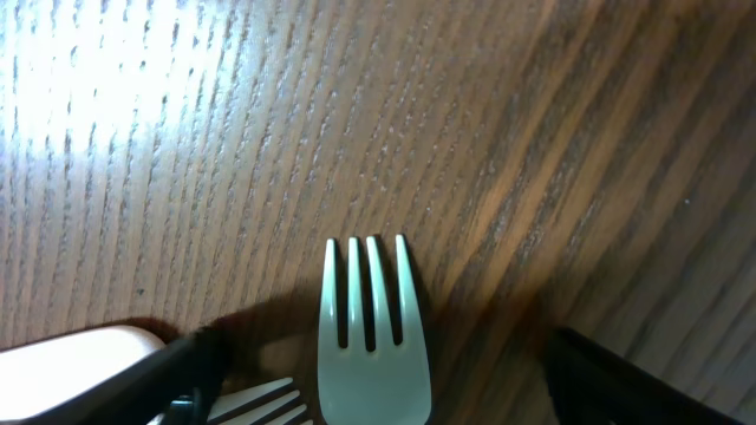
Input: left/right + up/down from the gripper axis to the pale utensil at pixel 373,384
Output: left: 1 mm, then down: 7 mm
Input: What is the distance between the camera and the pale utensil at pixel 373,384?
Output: 94 mm
